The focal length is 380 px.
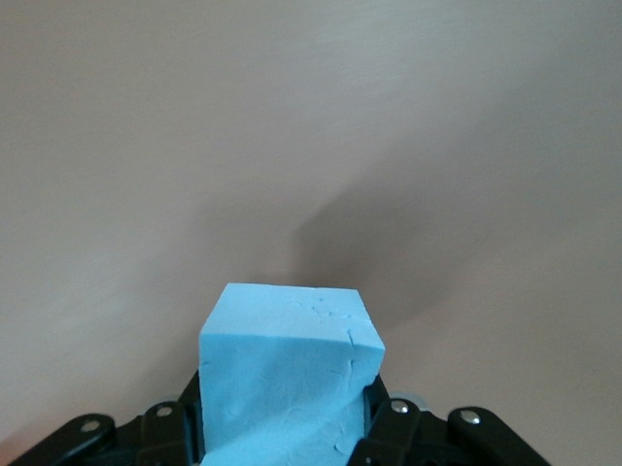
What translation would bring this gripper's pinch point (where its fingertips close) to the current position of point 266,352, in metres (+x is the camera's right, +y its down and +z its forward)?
(-0.004, -0.022, -0.045)

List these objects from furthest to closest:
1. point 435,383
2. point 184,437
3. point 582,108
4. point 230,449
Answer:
point 435,383 > point 582,108 > point 230,449 > point 184,437

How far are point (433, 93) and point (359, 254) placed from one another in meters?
0.099

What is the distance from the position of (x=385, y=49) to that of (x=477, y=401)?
0.224 m

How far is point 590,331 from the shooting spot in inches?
9.14

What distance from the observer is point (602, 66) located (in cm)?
20.0

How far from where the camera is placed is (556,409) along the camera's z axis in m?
0.244

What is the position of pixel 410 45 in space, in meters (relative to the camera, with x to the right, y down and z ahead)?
(0.052, -0.101, 0.199)

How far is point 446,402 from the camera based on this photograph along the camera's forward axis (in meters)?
0.244

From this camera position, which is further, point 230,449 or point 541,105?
point 541,105

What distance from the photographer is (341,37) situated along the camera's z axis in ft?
0.653

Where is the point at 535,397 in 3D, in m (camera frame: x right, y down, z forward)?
(0.144, 0.106, 0.242)

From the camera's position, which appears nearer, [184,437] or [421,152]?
[184,437]

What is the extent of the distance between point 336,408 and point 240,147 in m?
0.147

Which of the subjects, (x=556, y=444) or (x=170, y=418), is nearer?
(x=170, y=418)

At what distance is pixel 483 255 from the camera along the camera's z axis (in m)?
0.223

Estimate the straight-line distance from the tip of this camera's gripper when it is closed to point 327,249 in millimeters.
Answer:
81

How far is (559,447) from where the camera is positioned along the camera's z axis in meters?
0.250

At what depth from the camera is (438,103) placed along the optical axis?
20.5 centimetres

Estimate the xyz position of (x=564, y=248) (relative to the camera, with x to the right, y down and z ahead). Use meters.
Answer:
(0.149, 0.008, 0.221)

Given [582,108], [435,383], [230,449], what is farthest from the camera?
[435,383]

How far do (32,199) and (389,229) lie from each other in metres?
0.210

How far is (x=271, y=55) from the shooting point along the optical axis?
7.93 inches

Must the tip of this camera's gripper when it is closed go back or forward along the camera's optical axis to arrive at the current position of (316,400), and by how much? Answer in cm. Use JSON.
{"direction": "back", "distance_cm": 4.3}

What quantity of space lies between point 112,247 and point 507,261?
0.237 metres

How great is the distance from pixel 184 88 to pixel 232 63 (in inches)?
1.19

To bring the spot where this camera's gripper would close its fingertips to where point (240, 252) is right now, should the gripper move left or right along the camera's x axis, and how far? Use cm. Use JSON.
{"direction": "left", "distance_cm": 3.3}
